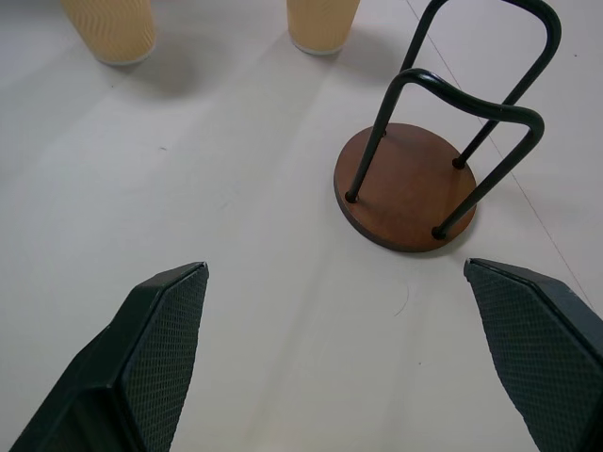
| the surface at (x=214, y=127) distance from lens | 280 mm |
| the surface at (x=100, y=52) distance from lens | 279 mm |
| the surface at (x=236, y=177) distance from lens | 264 mm |
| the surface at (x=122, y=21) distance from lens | 258 mm |
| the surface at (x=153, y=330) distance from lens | 67 mm |
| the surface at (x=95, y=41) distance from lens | 269 mm |
